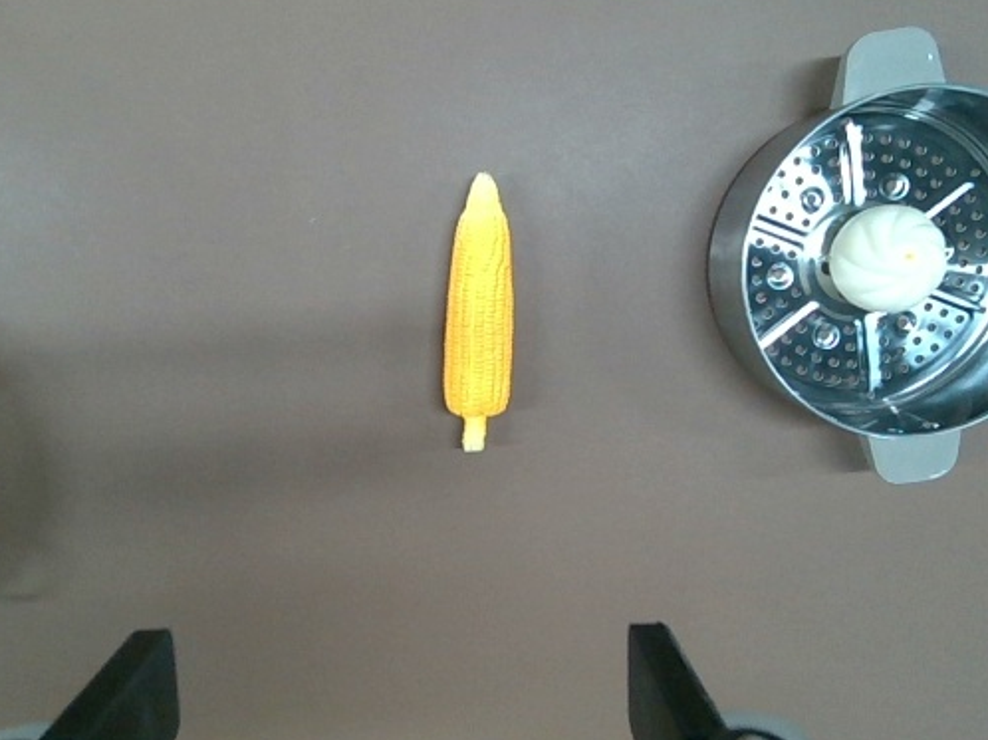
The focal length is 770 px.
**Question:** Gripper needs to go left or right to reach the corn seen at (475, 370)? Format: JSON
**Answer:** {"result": "right"}

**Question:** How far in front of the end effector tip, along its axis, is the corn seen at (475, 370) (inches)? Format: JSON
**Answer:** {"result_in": 16.0}

